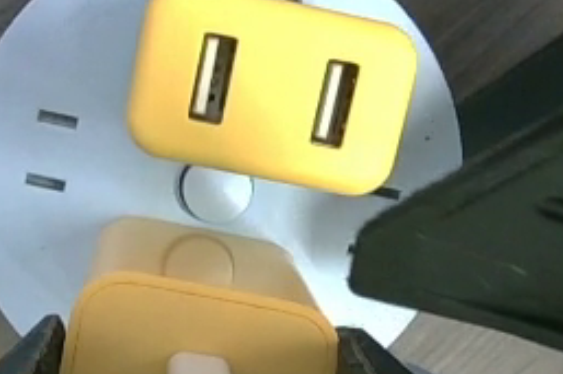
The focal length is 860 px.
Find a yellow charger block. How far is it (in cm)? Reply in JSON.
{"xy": [283, 90], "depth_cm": 13.2}
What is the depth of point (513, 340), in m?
0.25
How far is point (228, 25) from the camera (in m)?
0.13
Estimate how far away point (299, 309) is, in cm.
13.4
